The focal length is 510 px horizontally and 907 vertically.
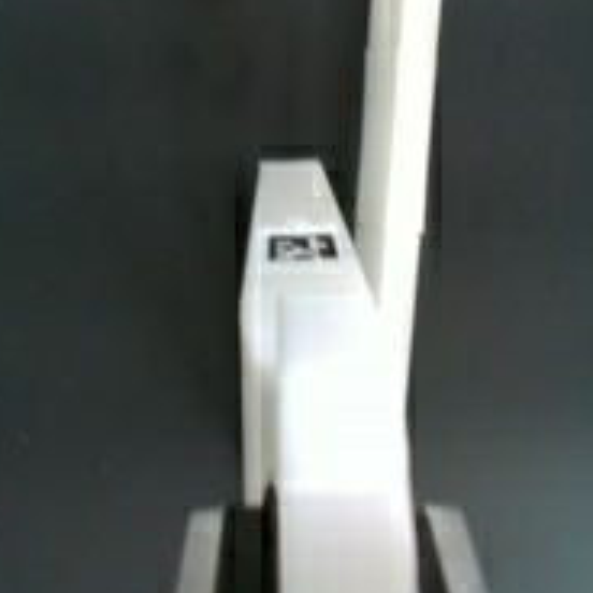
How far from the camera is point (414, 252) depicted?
0.26m

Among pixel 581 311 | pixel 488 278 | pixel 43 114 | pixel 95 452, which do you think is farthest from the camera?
pixel 581 311

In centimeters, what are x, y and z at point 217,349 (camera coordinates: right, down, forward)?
(-4.0, 1.5, 25.6)

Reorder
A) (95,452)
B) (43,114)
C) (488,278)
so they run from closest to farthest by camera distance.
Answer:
(43,114) → (95,452) → (488,278)

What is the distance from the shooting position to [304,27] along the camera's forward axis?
0.823 feet

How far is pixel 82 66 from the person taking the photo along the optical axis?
0.702 feet

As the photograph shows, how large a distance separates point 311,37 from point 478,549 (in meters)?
0.23

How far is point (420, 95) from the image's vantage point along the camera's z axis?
248 mm

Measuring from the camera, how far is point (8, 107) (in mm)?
205

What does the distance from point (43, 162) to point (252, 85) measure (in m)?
0.09

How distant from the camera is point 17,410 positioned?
0.22 metres

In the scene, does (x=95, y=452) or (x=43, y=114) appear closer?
(x=43, y=114)

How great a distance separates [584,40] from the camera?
0.33m

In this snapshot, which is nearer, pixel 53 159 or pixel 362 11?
pixel 53 159

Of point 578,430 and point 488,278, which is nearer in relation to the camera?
point 488,278

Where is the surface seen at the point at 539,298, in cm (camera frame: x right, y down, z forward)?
(16.4, 0.0, 34.5)

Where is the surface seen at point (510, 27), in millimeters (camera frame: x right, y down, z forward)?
(128, -91, 304)

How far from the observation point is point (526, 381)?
352 mm

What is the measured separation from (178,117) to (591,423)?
329mm

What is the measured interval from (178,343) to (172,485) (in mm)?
41

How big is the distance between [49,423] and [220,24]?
12.8 centimetres

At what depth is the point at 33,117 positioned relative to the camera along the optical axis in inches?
8.24

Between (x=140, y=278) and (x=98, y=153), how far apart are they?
0.120ft
